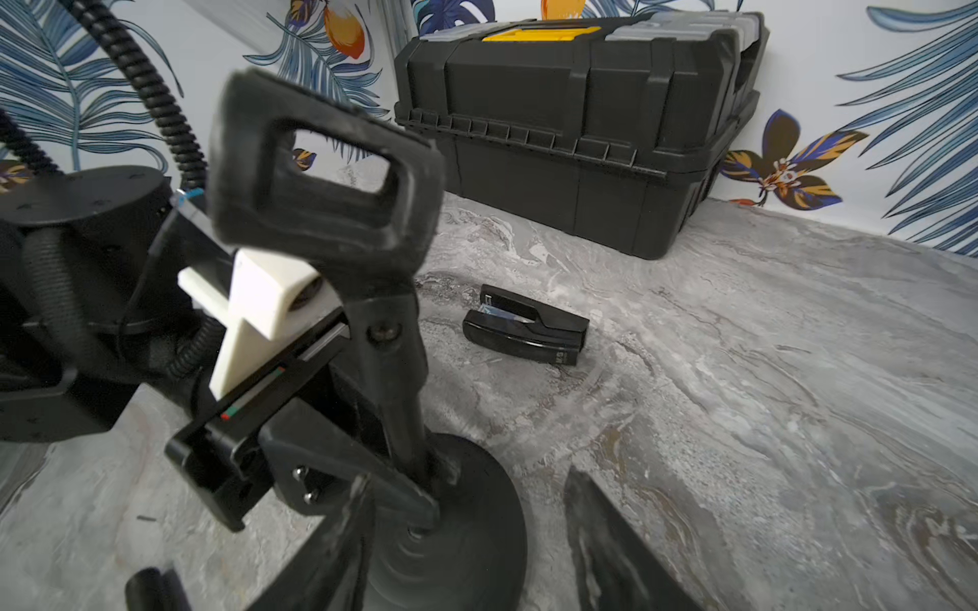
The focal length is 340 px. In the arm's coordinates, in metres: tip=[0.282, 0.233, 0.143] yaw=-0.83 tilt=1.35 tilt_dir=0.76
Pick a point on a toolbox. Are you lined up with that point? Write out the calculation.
Toolbox: pixel (582, 119)
Going straight down, the gripper lands at: (495, 605)
Offset right in the image ≈ 0.103 m
Offset up in the image ≈ 0.317 m
Image right, in the arm's axes = (cos(yaw), sin(yaw)) = (cos(-0.83), sin(-0.83)) = (0.675, -0.738)
Image up, in the arm's axes = (-sin(yaw), cos(yaw)) = (0.738, 0.675)
Move = offset right · image right + offset up · image up = 0.103 · (0.675, -0.738) + 0.317 · (0.738, 0.675) = (0.303, 0.138) m
Target = tip + move = (0.282, 0.233) + (0.303, 0.138) = (0.585, 0.371) m
Distance to move = √(0.303² + 0.138²) = 0.333 m
Lined up (within 0.02 m)? 0.333 ≥ 0.02, so no
